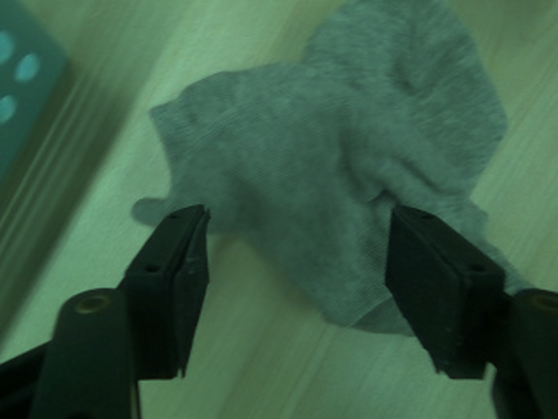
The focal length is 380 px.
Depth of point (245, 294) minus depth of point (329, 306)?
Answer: 2.9 centimetres.
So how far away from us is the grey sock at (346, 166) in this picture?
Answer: 12.9 centimetres.
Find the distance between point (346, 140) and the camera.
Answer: 12.6 centimetres.
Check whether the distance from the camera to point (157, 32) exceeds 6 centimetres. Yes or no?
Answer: Yes.
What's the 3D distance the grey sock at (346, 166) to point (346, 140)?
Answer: 0.9 centimetres.
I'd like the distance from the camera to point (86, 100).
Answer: 13.7 centimetres.
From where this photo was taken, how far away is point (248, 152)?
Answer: 12.0 centimetres.
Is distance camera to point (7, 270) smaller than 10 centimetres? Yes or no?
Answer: No.
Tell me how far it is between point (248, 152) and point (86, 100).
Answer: 6.8 centimetres.
